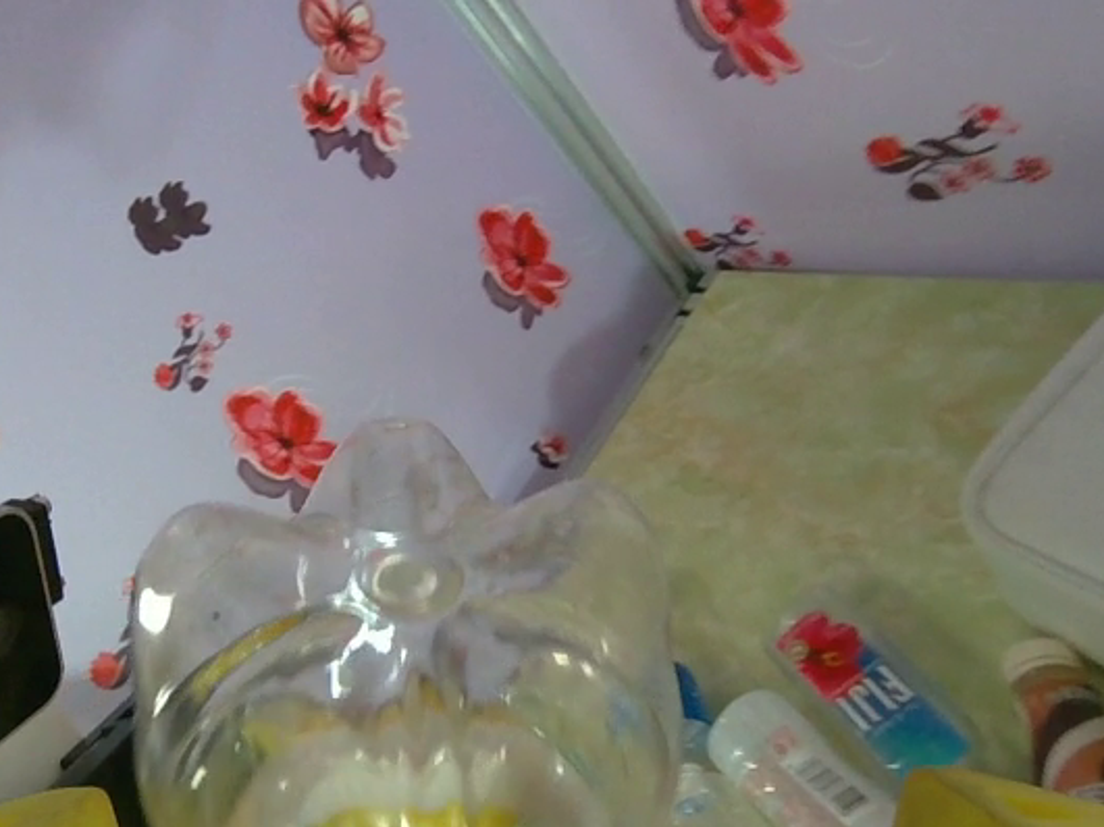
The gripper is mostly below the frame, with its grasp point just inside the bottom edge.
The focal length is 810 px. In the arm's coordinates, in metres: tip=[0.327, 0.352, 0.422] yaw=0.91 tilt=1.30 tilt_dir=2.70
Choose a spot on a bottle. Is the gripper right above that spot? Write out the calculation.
Bottle: at (1088, 759)
Spot straight below the gripper: below the image
Error right in the image ~ 0.053 m
Error up in the image ~ 0.130 m
Image right, in the arm's axes = (cos(yaw), sin(yaw)) = (cos(0.91), sin(0.91)) = (0.614, 0.790)
Image up, in the arm's axes = (-sin(yaw), cos(yaw)) = (-0.790, 0.614)
Move = error right * image right + error up * image up = 0.053 * (0.614, 0.790) + 0.130 * (-0.790, 0.614) = (-0.070, 0.122) m
Target = tip + move = (0.327, 0.352) + (-0.070, 0.122) = (0.257, 0.474) m
Length of the move = sqrt((-0.070)**2 + 0.122**2) = 0.141 m
Lined up (within 0.02 m)? 0.141 >= 0.02, so no
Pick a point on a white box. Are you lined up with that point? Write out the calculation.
White box: at (1055, 499)
Spot straight below the gripper: below the image
Error right in the image ~ 0.096 m
Error up in the image ~ 0.228 m
Image right, in the arm's axes = (cos(yaw), sin(yaw)) = (cos(0.91), sin(0.91)) = (0.614, 0.790)
Image up, in the arm's axes = (-sin(yaw), cos(yaw)) = (-0.790, 0.614)
Move = error right * image right + error up * image up = 0.096 * (0.614, 0.790) + 0.228 * (-0.790, 0.614) = (-0.121, 0.216) m
Target = tip + move = (0.327, 0.352) + (-0.121, 0.216) = (0.206, 0.568) m
Length of the move = sqrt((-0.121)**2 + 0.216**2) = 0.248 m
Lined up (within 0.02 m)? 0.248 >= 0.02, so no
